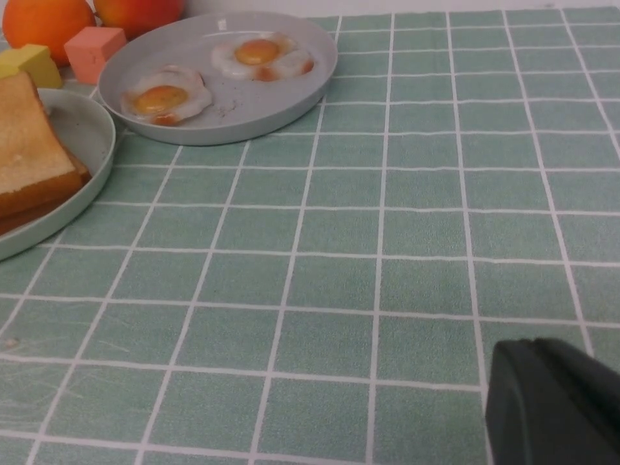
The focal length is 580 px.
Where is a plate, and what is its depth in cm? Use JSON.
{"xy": [256, 105], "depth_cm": 44.0}
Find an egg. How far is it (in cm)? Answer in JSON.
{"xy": [261, 57], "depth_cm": 48.3}
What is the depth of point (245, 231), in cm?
34.5
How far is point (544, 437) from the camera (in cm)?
8.1
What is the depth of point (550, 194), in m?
0.341
